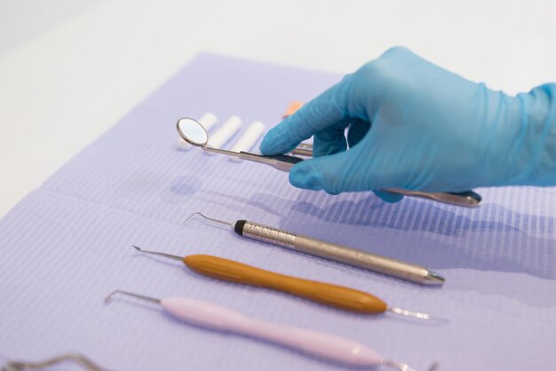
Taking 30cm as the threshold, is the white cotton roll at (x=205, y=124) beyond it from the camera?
Yes
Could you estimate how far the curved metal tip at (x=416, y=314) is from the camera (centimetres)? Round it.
~36cm
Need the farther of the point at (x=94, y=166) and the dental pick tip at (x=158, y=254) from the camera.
The point at (x=94, y=166)
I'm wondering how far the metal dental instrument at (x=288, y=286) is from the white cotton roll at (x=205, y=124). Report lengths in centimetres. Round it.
~16cm
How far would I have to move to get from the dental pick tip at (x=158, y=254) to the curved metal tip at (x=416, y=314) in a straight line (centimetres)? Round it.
~13cm
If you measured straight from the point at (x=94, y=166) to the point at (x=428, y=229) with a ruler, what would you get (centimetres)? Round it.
~20cm
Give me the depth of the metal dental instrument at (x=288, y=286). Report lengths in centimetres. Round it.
~37cm
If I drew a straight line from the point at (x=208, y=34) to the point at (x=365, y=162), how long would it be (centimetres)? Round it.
~29cm
